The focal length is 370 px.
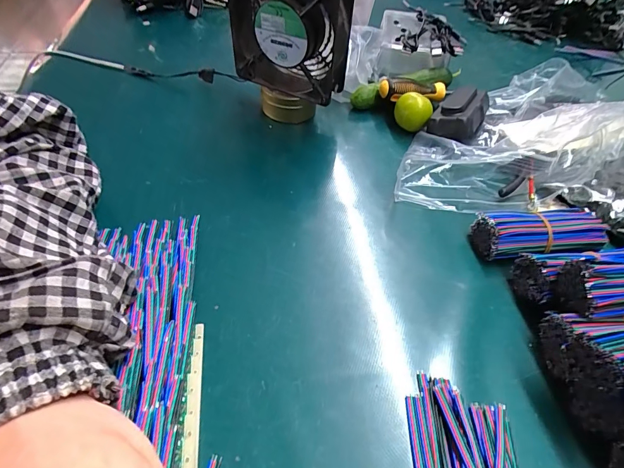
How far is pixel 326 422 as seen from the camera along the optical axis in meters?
0.227

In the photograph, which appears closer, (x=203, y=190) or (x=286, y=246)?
(x=286, y=246)

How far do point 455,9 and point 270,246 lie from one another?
68.6cm

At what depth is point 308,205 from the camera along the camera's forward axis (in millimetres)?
348

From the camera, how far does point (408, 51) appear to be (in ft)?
1.560

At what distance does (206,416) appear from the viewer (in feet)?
0.748

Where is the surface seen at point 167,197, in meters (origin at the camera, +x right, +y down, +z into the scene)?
(-0.132, -0.034, 0.347)

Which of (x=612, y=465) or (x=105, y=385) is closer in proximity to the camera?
(x=105, y=385)

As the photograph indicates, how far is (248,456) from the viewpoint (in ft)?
0.703

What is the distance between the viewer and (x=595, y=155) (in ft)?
1.087

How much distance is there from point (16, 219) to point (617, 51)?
84.5 cm

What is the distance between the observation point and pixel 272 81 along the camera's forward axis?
42.7 centimetres

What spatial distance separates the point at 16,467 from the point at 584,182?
450mm

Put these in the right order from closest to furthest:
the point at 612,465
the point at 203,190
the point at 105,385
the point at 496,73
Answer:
the point at 105,385, the point at 612,465, the point at 203,190, the point at 496,73

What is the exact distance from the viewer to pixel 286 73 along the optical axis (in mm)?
424

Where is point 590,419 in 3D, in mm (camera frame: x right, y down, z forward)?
(176, 118, 223)

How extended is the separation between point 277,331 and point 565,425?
0.201 meters

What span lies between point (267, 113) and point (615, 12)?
0.666 metres

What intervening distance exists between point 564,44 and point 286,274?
666 millimetres

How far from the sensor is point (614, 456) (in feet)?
0.681

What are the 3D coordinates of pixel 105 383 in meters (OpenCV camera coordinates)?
(-0.096, 0.070, 0.179)

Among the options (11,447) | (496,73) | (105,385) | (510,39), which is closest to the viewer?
(11,447)

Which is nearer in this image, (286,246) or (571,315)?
(571,315)
